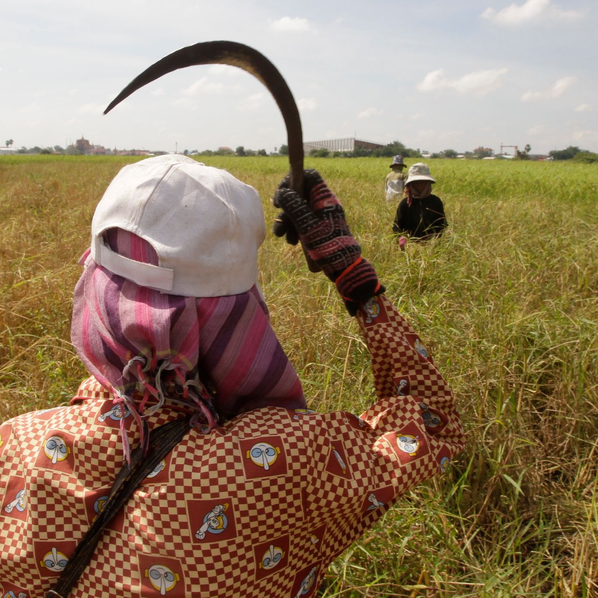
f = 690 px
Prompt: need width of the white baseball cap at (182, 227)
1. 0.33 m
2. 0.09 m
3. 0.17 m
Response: 3

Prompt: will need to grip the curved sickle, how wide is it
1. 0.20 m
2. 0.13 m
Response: 1

